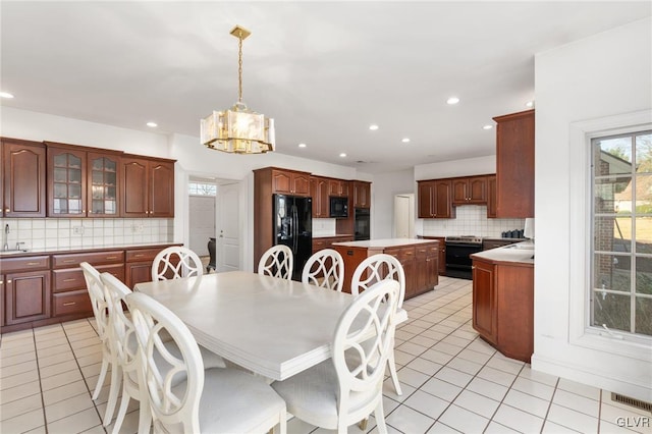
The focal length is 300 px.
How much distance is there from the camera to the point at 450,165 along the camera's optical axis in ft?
23.0

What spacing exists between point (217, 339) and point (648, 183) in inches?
118

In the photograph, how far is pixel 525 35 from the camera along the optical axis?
221cm

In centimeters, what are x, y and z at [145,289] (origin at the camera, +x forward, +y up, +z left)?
(233, -56, 139)

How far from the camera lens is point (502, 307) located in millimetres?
2818

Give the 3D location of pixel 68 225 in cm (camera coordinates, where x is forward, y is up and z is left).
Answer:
(410, -12, 347)

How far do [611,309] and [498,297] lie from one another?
2.56 ft

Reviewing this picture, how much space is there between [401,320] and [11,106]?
499cm

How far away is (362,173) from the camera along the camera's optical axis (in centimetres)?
859

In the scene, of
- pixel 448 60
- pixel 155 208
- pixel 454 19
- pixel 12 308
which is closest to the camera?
pixel 454 19

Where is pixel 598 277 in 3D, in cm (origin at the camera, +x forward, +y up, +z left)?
(233, -47, -209)

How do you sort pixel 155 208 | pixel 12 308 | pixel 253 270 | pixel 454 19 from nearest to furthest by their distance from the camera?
pixel 454 19, pixel 12 308, pixel 155 208, pixel 253 270

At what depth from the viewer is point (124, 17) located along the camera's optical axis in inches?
79.5

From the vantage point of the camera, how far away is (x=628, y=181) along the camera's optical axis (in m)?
2.22

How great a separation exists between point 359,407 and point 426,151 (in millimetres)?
5404

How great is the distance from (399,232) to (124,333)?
8.08 metres

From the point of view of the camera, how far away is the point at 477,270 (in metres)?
3.34

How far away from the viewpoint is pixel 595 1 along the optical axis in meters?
1.88

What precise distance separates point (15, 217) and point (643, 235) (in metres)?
6.04

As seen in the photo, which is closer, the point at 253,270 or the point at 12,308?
the point at 12,308

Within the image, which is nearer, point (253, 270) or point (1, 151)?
point (1, 151)

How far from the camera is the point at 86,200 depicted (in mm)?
3980

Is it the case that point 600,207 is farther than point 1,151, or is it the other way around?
point 1,151
